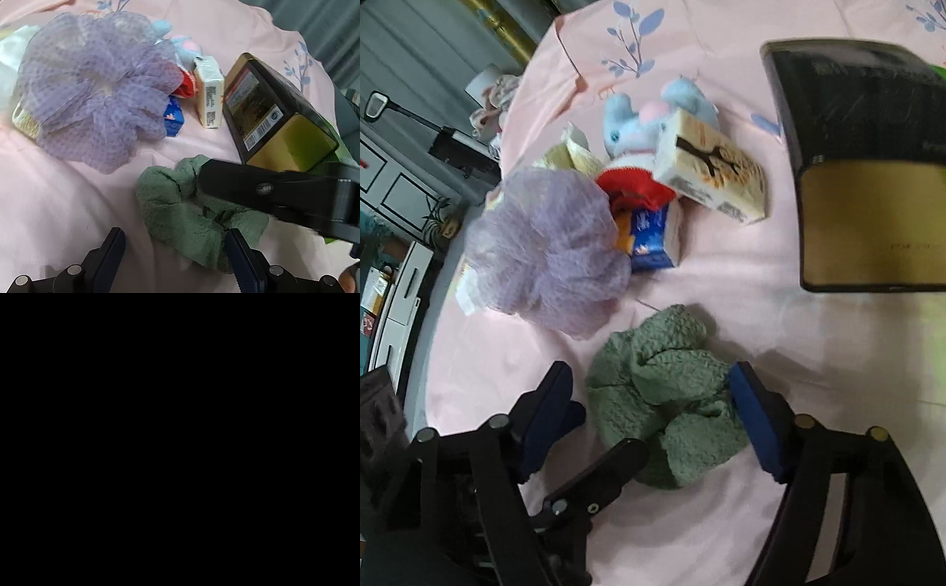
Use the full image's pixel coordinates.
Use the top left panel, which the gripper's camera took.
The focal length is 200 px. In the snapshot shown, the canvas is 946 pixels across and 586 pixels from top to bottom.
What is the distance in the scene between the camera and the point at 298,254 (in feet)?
0.544

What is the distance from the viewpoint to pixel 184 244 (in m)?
0.110

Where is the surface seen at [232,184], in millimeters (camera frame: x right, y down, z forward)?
(23, 16, 85)

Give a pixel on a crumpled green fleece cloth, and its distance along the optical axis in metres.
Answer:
[178,214], 0.117 metres

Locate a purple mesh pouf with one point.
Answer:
(95, 90)

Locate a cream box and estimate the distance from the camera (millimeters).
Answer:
[209, 90], 188 millimeters

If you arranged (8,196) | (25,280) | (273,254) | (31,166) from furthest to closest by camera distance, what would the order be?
(273,254) → (31,166) → (8,196) → (25,280)

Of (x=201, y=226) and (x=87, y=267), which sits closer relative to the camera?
(x=87, y=267)

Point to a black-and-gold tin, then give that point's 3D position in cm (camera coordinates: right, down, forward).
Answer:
[279, 112], at (9.9, -3.7, 17.7)

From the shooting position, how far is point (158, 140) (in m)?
0.183

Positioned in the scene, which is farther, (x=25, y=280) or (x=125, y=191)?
(x=125, y=191)

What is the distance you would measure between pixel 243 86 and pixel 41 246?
0.265 metres

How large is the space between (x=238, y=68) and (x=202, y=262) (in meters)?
0.249

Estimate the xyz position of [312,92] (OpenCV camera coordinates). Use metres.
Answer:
(0.442, -0.204, 0.537)

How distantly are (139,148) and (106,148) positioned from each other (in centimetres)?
4.2

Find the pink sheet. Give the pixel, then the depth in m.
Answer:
(19, 202), 0.093 m

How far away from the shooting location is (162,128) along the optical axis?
153 mm

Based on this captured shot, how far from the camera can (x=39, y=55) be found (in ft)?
0.284

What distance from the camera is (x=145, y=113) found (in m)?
0.138

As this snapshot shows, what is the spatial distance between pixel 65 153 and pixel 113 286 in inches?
3.81

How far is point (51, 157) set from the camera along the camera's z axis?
12.5 centimetres

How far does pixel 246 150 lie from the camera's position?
214 mm
